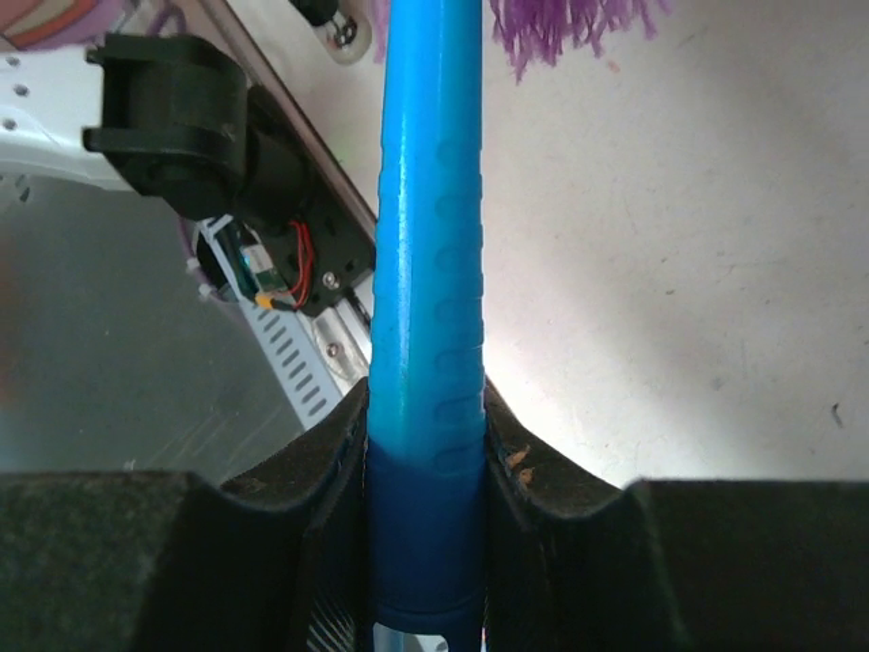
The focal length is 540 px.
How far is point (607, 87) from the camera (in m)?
0.33
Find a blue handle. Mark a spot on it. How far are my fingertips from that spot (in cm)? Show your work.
Where the fingertips would meet: at (427, 394), depth ≈ 14.9 cm
Blue handle: at (427, 417), depth ≈ 9.4 cm
Ahead = object depth - fingertip depth = 9.4 - 14.9 = -5.5 cm
Right of the fingertips ≈ 0.1 cm
Down from the fingertips ≈ -0.2 cm
Straight-line distance = √(ahead² + right² + down²) = √((-5.5)² + 0.1² + (-0.2)²) = 5.5 cm
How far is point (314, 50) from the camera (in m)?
0.43
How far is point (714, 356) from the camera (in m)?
0.29
